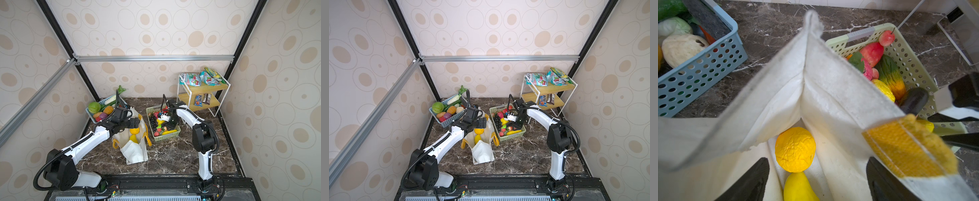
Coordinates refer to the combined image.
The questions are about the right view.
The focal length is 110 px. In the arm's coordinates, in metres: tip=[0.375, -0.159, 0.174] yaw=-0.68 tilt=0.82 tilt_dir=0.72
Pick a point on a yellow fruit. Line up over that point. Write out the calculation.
Yellow fruit: at (798, 188)
Going straight down, the gripper lands at: (805, 154)
Offset right in the image ≈ -0.008 m
Offset up in the image ≈ -0.050 m
Image right, in the arm's axes = (cos(yaw), sin(yaw)) = (cos(-0.68), sin(-0.68)) = (0.778, -0.629)
Image up, in the arm's axes = (-sin(yaw), cos(yaw)) = (0.629, 0.778)
Move = offset right · image right + offset up · image up = -0.008 · (0.778, -0.629) + (-0.050) · (0.629, 0.778) = (-0.038, -0.034) m
Goal = tip + move = (0.375, -0.159) + (-0.038, -0.034) = (0.337, -0.193) m
Distance to move = √((-0.038)² + (-0.034)²) = 0.051 m
Lined up before the move (within 0.02 m)? 0.051 ≥ 0.02, so no
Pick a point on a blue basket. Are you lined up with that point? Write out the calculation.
Blue basket: at (701, 70)
Going straight down, the gripper lands at: (805, 154)
Offset right in the image ≈ -0.191 m
Offset up in the image ≈ 0.135 m
Image right, in the arm's axes = (cos(yaw), sin(yaw)) = (cos(-0.68), sin(-0.68)) = (0.778, -0.629)
Image up, in the arm's axes = (-sin(yaw), cos(yaw)) = (0.629, 0.778)
Move = offset right · image right + offset up · image up = -0.191 · (0.778, -0.629) + 0.135 · (0.629, 0.778) = (-0.064, 0.225) m
Goal = tip + move = (0.375, -0.159) + (-0.064, 0.225) = (0.311, 0.066) m
Distance to move = √((-0.064)² + 0.225²) = 0.234 m
Lined up (within 0.02 m)? 0.234 ≥ 0.02, so no
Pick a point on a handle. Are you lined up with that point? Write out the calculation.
Handle: at (908, 148)
Going straight down, the gripper lands at: (805, 154)
Offset right in the image ≈ 0.042 m
Offset up in the image ≈ 0.013 m
Image right, in the arm's axes = (cos(yaw), sin(yaw)) = (cos(-0.68), sin(-0.68)) = (0.778, -0.629)
Image up, in the arm's axes = (-sin(yaw), cos(yaw)) = (0.629, 0.778)
Move = offset right · image right + offset up · image up = 0.042 · (0.778, -0.629) + 0.013 · (0.629, 0.778) = (0.041, -0.016) m
Goal = tip + move = (0.375, -0.159) + (0.041, -0.016) = (0.416, -0.175) m
Distance to move = √(0.041² + (-0.016)²) = 0.044 m
Lined up (within 0.02 m)? 0.044 ≥ 0.02, so no
